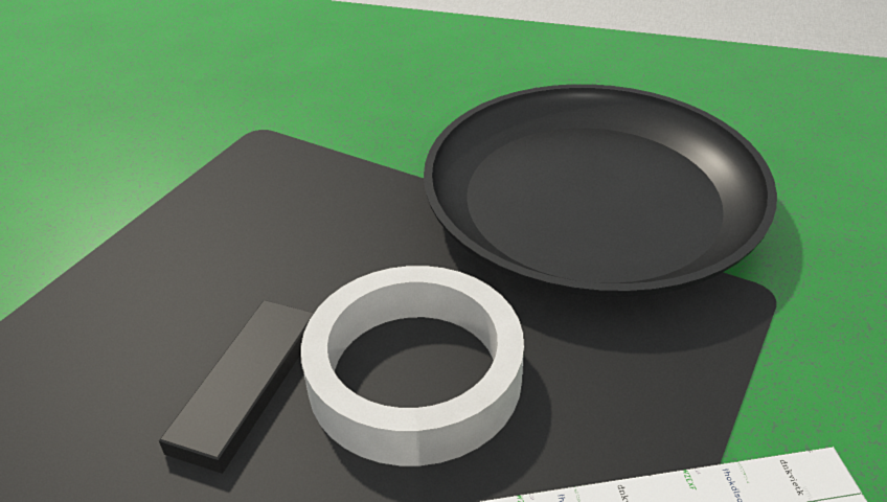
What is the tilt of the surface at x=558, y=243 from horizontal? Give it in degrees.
0
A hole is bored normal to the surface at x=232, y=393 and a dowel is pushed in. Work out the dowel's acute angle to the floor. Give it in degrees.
90
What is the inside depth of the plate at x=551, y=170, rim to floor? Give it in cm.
1.8
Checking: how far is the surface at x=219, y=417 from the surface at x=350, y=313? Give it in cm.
7.6
